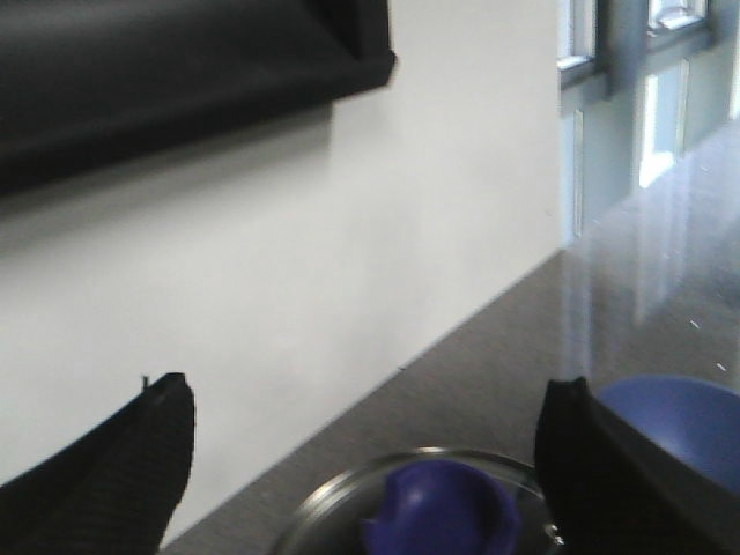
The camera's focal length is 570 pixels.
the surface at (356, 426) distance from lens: 54.6cm.
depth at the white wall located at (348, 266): 52.8cm.
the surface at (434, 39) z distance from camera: 54.2cm.
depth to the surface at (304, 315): 50.1cm.
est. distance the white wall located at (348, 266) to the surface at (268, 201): 11.3cm.
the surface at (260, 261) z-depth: 45.4cm.
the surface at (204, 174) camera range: 40.3cm.
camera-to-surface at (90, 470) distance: 7.6cm.
